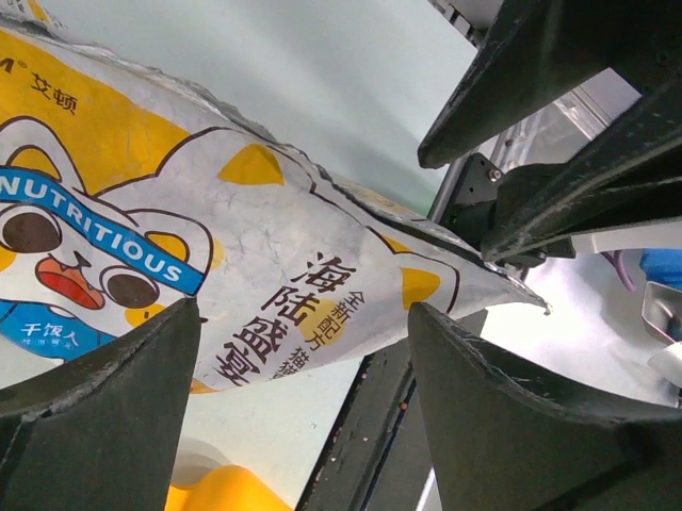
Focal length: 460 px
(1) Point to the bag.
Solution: (257, 256)
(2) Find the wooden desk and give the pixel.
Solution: No wooden desk visible.
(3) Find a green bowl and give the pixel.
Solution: Not in this picture.
